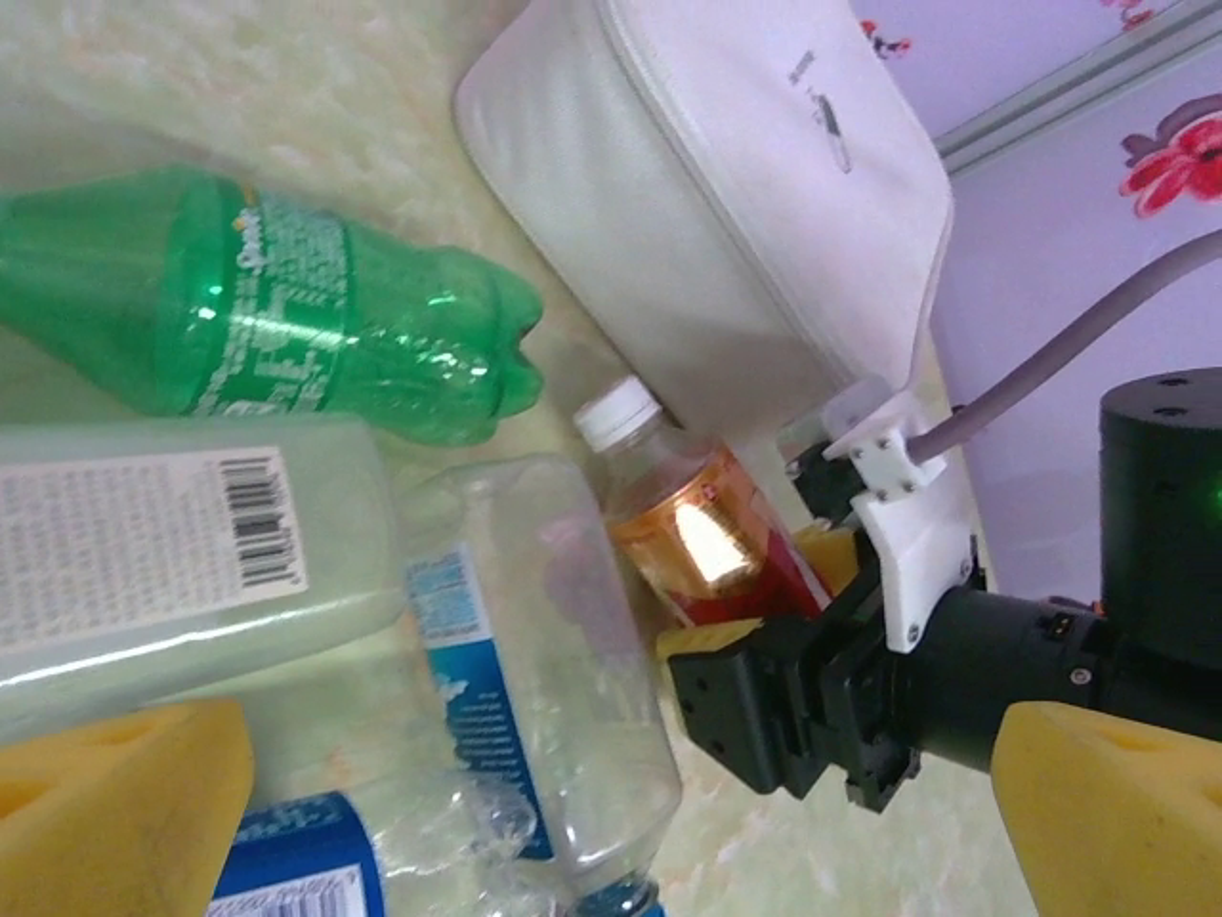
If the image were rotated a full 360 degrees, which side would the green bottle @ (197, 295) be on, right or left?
left
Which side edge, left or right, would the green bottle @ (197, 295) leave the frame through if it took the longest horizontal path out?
right
